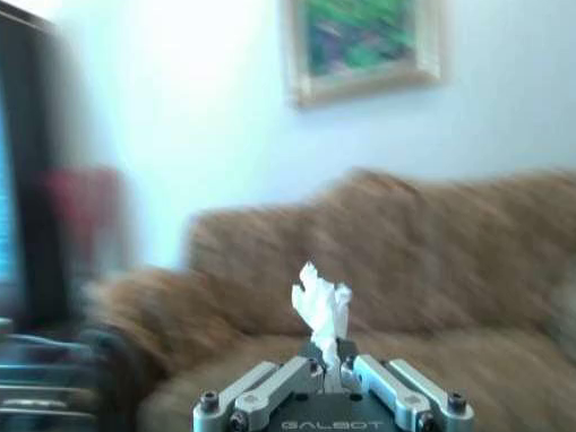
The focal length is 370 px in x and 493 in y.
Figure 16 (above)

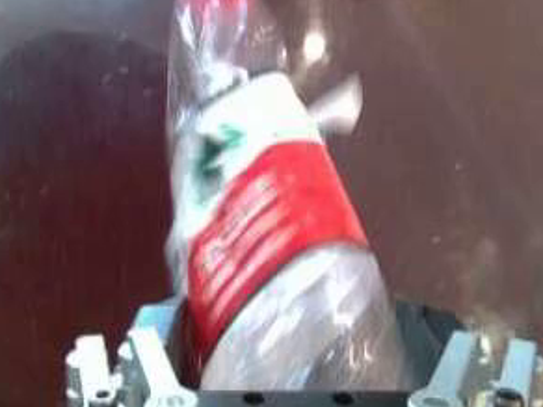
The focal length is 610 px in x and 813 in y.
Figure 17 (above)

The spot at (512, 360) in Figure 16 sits 1.32 m from the camera.
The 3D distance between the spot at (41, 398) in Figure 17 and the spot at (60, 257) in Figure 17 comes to 0.05 m.
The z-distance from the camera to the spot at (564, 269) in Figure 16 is 1.49 m.
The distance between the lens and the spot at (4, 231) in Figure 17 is 0.25 m.
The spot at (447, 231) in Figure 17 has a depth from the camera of 0.27 m.
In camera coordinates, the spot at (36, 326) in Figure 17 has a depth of 0.23 m.
